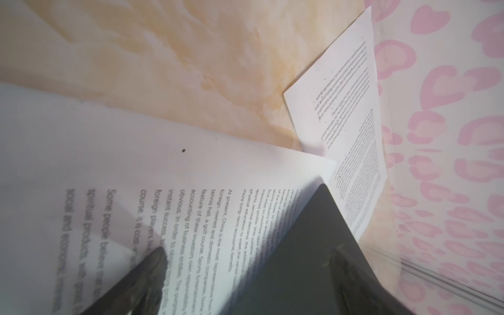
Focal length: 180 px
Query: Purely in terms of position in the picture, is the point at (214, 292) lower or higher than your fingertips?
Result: lower
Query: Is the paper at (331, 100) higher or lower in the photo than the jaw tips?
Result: higher
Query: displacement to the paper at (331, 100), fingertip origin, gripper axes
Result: right 0.098 metres / up 0.053 metres / forward 0.138 metres
